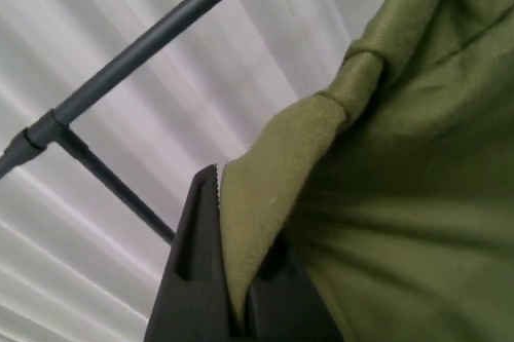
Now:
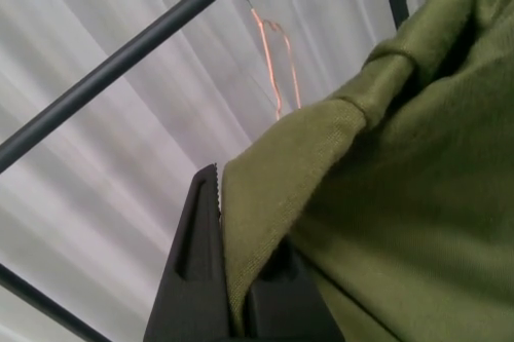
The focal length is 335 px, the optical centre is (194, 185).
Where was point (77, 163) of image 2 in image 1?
[175, 85]
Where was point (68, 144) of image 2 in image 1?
[168, 63]
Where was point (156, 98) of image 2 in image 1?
[264, 16]
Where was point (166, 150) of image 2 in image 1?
[266, 76]
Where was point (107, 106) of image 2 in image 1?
[210, 23]
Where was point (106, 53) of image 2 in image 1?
out of view
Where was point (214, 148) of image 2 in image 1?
[320, 78]
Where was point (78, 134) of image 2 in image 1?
[179, 53]
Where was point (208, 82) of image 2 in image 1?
out of view
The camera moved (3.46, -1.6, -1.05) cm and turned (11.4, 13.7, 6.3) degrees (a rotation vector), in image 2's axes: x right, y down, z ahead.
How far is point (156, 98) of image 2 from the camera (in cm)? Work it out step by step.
Same point in image 1: (264, 16)
Lens distortion: small
Without the rotation = (264, 16) rotated by (-11.4, -13.7, -6.3) degrees = (167, 93)
Shift in x = 167 − 156 = 11 px
Pixels from centre = 167 − 194 = -27 px
Depth = (focal length × move right − pixels from centre × move ahead) ÷ shift = (335 × 3.46 − (-27) × (-1.05)) ÷ 11 = (1159.1 − 28.35) ÷ 11 = 1130.75 ÷ 11 = 102.8 cm
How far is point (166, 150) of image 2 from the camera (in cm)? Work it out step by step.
Same point in image 1: (266, 76)
Lens distortion: small
Without the rotation = (266, 76) rotated by (-11.4, -13.7, -6.3) degrees = (175, 145)
Shift in x = 175 − 166 = 9 px, too small to triangulate
Depth by eye ≈ 111.6 cm
